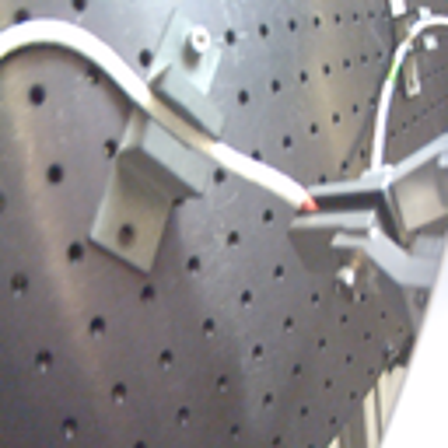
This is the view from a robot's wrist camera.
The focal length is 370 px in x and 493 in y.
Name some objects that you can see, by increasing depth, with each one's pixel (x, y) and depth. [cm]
white cable: [29, 33]; 11.9 cm
gray plastic bracket: [155, 169]; 13.7 cm
silver metal screw: [197, 40]; 16.3 cm
silver metal screw: [390, 351]; 28.3 cm
gray plastic bracket: [411, 82]; 30.1 cm

